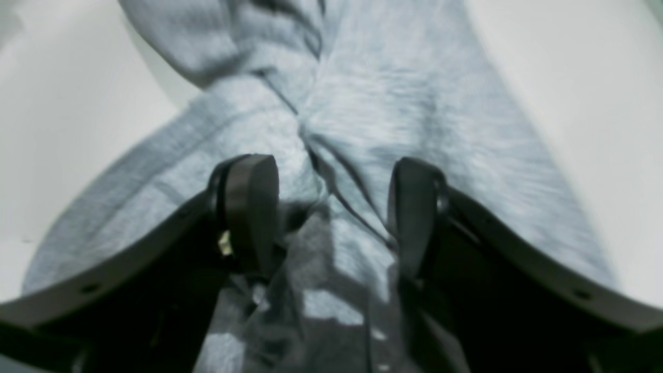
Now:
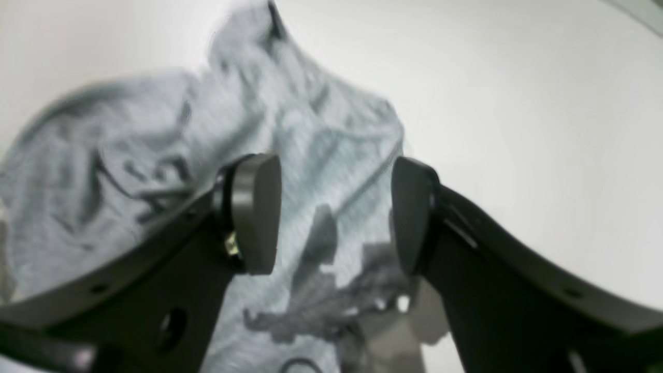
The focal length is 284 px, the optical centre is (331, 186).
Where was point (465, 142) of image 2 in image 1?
[558, 104]
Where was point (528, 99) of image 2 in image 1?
[624, 81]
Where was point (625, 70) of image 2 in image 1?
out of view
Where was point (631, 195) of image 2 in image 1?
out of view
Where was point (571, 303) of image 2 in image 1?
on the gripper
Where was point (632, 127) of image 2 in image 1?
out of view
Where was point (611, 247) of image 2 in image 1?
[653, 253]
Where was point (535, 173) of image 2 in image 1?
[611, 160]
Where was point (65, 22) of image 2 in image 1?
out of view
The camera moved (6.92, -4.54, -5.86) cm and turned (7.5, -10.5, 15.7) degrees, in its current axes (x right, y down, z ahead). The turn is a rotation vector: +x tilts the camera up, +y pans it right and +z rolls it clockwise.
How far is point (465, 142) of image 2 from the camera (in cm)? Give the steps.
Same point in image 1: (558, 104)
Lens distortion: small
With the camera's turn undone = (558, 104) rotated by (-7.5, 10.5, -15.7) degrees = (612, 60)
Parallax in x = 612 - 465 = 147 px
Pixels from centre = 612 - 331 = 281 px
Depth = (focal length * move right - pixels from centre * move ahead) / parallax = (284 * 6.92 - 281 * (-5.86)) / 147 = (1965.28 - (-1646.66)) / 147 = 3611.94 / 147 = 24.6 cm
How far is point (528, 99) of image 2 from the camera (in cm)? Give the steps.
Same point in image 1: (624, 81)
Lens distortion: small
With the camera's turn undone = (624, 81) rotated by (-7.5, 10.5, -15.7) degrees = (685, 9)
Parallax in x = 685 - 528 = 157 px
Pixels from centre = 685 - 331 = 354 px
Depth = (focal length * move right - pixels from centre * move ahead) / parallax = (284 * 6.92 - 354 * (-5.86)) / 157 = (1965.28 - (-2074.44)) / 157 = 4039.72 / 157 = 25.7 cm
